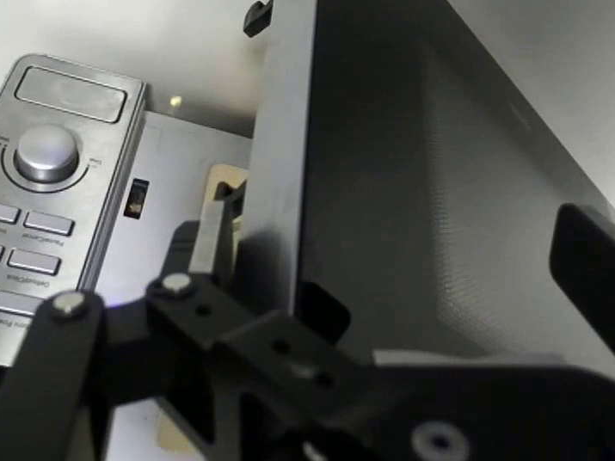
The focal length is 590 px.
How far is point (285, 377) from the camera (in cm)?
8.4
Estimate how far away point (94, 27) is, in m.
0.36
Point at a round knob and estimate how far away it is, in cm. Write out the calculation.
Location: (46, 156)
Edges: (15, 153), (77, 153)
Span in the image = 77 - 15 = 62 px
Physical span ≈ 3.1 cm
Distance = focal length · physical span / span in the image = 590 · 3.1 / 62 = 29.5 cm
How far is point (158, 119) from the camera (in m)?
0.40
